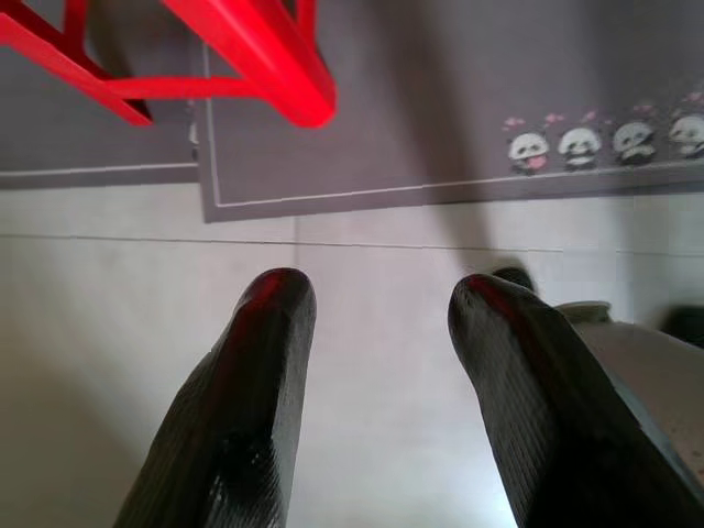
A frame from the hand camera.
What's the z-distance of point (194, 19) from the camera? 0.384 meters
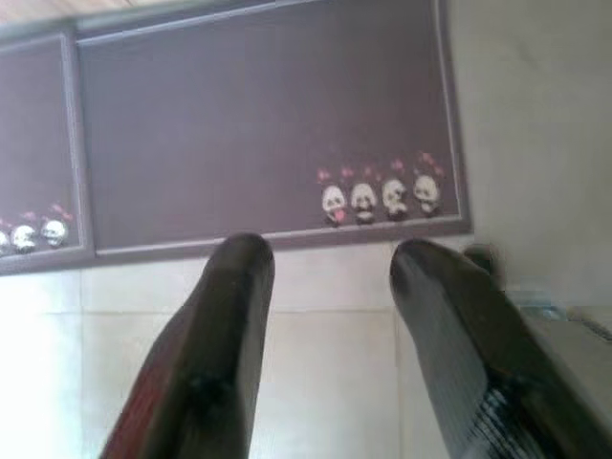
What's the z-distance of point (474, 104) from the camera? 0.618 meters
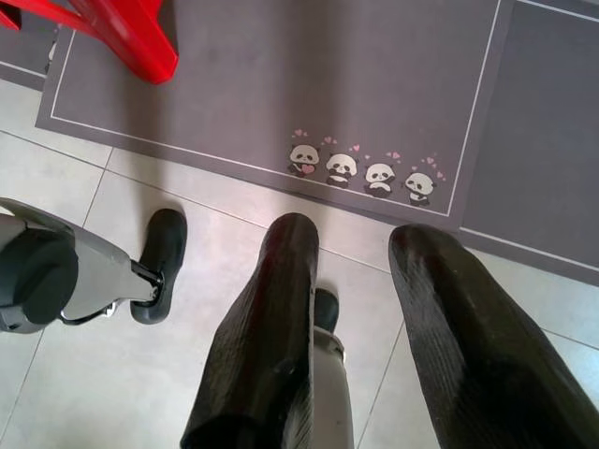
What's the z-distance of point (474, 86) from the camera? 0.624 meters
